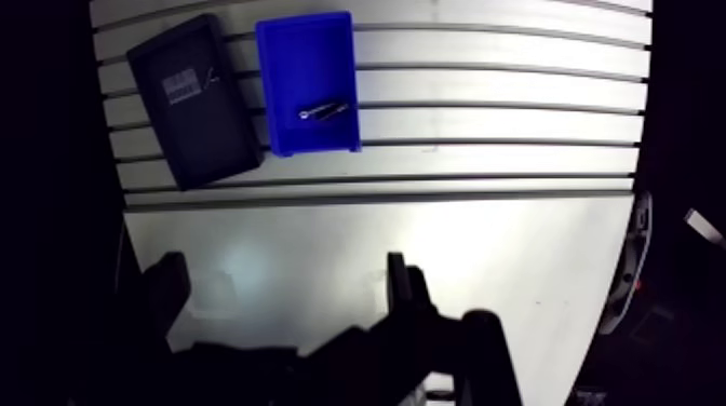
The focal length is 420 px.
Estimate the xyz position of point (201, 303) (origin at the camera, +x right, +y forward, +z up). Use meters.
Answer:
(-0.257, 0.633, -0.147)

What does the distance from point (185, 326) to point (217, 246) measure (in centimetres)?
18.7

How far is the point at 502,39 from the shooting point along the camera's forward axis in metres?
0.47

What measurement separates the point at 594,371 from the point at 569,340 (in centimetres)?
191.0

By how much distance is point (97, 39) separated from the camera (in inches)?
18.22

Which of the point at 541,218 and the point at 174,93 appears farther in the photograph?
the point at 541,218

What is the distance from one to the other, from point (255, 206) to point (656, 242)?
2037 millimetres

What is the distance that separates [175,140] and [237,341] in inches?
13.92

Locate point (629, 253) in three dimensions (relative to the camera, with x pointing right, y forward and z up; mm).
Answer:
(450, 580, -65)

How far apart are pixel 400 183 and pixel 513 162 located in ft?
0.53

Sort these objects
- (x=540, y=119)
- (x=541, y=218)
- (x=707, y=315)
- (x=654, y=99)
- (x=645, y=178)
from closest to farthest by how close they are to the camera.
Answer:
1. (x=540, y=119)
2. (x=541, y=218)
3. (x=654, y=99)
4. (x=645, y=178)
5. (x=707, y=315)

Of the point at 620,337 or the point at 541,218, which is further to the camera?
the point at 620,337

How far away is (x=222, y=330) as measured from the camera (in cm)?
65.7

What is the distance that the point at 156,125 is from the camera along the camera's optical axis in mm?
493

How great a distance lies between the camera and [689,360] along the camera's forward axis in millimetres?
1995

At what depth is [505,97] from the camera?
0.50 metres

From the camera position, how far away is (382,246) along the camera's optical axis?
0.58 meters

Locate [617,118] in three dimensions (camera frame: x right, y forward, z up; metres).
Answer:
(0.374, 0.503, 0.139)

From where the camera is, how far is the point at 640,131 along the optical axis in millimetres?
506

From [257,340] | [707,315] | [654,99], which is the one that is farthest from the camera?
[707,315]

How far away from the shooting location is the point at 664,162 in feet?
5.06

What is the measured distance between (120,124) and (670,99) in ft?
6.54

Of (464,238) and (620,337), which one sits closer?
(464,238)
